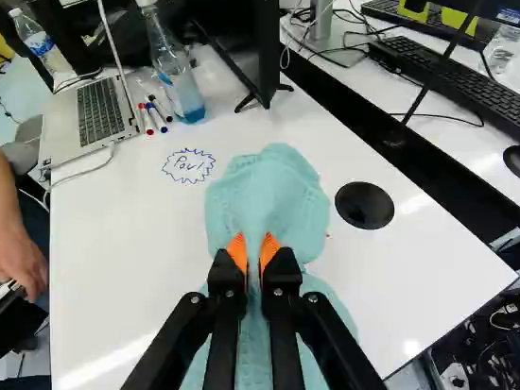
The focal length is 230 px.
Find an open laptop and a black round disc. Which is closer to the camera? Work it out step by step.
Open laptop: at (95, 112), depth ~ 57.2 cm
Black round disc: at (363, 205), depth ~ 36.3 cm
Depths: 36.3 < 57.2
Closer: black round disc
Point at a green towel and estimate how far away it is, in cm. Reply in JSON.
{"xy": [266, 194], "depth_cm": 20.2}
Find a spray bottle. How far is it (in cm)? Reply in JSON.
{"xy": [176, 71], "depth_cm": 43.4}
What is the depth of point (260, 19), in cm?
33.8
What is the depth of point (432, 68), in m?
0.48
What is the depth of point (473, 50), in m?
0.54
